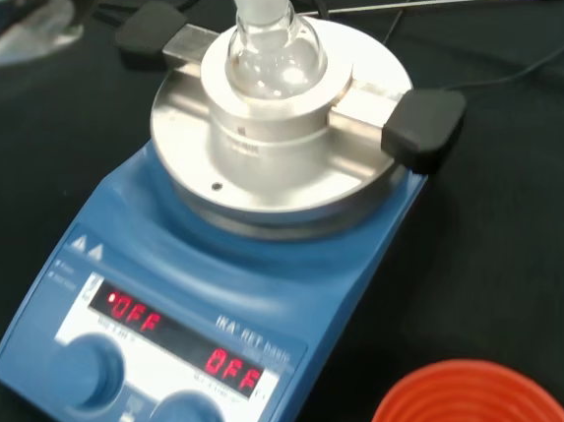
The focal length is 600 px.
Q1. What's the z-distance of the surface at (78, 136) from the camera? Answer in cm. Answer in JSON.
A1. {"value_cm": 46.6}

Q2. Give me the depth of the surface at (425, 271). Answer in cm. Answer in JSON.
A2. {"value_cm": 36.3}

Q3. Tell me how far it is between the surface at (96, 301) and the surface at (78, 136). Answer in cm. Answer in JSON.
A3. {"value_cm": 19.0}

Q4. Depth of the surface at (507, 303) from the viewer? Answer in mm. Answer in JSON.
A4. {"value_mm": 344}

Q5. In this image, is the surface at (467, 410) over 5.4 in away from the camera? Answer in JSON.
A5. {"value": true}

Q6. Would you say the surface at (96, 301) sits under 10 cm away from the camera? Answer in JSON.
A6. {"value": false}

